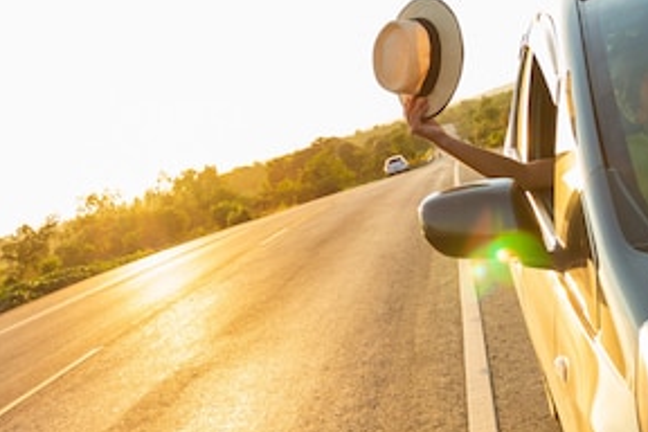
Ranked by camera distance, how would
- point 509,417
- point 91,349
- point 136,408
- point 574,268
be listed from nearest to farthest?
point 574,268 → point 509,417 → point 136,408 → point 91,349

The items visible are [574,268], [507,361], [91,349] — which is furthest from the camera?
[91,349]

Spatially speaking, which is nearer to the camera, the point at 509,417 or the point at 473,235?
the point at 473,235

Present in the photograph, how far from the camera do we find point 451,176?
32.6 meters

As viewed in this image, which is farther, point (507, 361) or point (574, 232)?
point (507, 361)

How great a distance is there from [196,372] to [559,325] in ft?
18.5

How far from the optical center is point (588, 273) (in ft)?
7.50

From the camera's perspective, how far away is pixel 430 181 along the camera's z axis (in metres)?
32.9

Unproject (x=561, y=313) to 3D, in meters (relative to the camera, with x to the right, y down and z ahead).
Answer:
(0.71, 0.29, 2.80)

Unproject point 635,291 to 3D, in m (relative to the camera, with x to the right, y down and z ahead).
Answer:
(0.66, 0.16, 1.96)

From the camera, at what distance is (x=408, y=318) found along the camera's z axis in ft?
26.8

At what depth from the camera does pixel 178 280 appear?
669 inches

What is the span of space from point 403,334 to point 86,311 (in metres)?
9.26

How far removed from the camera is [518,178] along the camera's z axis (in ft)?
10.9

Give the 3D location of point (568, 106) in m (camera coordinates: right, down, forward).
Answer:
(0.70, -0.31, 2.66)

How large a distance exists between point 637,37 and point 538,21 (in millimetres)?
725

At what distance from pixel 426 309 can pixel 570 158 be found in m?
5.88

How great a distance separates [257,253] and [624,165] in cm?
1635

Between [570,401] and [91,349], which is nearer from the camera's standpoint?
[570,401]

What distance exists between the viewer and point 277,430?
572 cm

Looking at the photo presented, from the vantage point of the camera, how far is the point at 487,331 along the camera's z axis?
6.97 metres

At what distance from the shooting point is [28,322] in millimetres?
16290

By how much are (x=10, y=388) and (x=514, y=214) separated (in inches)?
323
